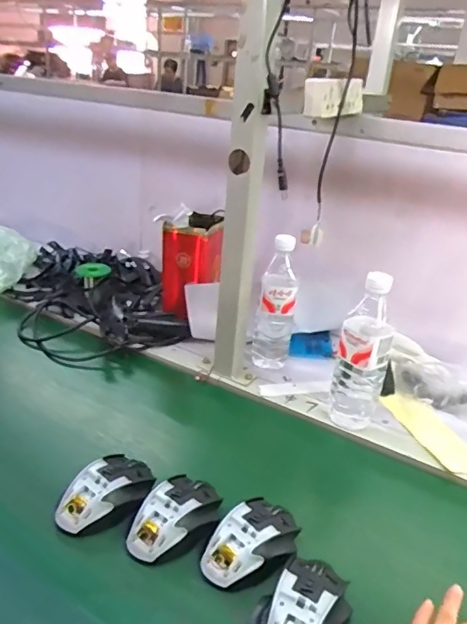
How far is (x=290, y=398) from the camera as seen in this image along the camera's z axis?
2.624 ft

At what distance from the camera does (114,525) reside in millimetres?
544

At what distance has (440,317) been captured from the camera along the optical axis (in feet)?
3.066

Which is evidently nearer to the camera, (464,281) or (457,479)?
(457,479)

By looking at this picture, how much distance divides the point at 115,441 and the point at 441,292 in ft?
2.057

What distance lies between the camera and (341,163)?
0.894 meters

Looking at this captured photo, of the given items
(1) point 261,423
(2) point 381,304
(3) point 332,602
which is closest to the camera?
(3) point 332,602

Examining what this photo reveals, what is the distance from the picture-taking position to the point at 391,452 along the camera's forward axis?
0.710 metres

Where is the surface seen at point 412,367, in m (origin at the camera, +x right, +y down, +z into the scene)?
(0.292, 0.091, 0.839)

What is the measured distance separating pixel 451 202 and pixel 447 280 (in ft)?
0.448

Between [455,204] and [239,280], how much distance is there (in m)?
0.425

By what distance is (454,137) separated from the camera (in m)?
0.859

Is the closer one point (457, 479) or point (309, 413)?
point (457, 479)

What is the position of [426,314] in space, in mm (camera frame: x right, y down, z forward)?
(354, 6, 944)

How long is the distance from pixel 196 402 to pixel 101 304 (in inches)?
10.58

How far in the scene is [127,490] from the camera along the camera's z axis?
1.852 feet

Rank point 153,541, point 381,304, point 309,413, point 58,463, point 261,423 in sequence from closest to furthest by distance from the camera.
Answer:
point 153,541 → point 58,463 → point 381,304 → point 309,413 → point 261,423

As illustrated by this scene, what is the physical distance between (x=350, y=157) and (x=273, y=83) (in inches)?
11.96

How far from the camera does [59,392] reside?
78.0 cm

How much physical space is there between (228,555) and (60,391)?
15.76 inches

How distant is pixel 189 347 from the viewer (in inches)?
36.55

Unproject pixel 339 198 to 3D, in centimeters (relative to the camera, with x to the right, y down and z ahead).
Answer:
(18.9, -20.3, 92.2)
